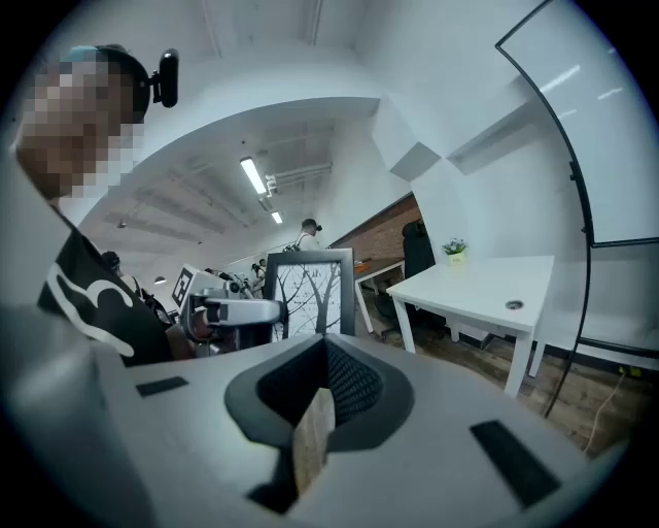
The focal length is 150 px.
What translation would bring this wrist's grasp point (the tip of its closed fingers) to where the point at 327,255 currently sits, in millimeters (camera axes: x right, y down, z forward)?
(7, -58, 59)

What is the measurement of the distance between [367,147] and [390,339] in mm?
2273

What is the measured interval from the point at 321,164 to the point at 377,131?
2.059 meters

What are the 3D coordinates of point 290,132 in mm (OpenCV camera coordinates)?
(-608, -2081, 2103)

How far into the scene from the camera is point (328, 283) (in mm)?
159

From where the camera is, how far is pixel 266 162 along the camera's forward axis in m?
2.634

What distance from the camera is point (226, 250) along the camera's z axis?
15.842 feet

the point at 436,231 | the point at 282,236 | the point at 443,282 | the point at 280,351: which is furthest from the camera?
the point at 282,236

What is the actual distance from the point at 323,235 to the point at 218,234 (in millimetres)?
3829

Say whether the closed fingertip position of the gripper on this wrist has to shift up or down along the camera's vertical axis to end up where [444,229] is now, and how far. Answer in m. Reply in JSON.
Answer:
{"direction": "up", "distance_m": 0.279}

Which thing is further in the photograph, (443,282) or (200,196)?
(200,196)

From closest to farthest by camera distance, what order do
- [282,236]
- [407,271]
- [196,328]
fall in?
[196,328]
[407,271]
[282,236]

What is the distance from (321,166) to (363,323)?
2.956 m

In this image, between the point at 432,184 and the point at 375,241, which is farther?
the point at 375,241

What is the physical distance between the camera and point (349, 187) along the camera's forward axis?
249.4 cm

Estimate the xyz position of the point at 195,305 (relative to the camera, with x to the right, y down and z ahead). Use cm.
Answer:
(-17.6, 6.1, 16.5)

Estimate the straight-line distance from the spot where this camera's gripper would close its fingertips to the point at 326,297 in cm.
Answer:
5.1

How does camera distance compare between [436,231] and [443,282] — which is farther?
[436,231]

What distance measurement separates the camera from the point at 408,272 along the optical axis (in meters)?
1.568

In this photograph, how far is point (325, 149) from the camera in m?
2.746

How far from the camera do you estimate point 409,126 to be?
77.0 centimetres

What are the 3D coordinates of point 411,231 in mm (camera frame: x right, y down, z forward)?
(830, -280, 1432)

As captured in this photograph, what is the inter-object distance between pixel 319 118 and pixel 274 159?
2.071 m

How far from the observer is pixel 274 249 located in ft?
17.118

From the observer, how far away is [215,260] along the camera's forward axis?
4.651 m

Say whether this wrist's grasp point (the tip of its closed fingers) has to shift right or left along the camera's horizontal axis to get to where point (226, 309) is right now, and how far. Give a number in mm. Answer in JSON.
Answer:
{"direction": "left", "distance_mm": 107}

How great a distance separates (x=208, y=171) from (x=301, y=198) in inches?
107.24
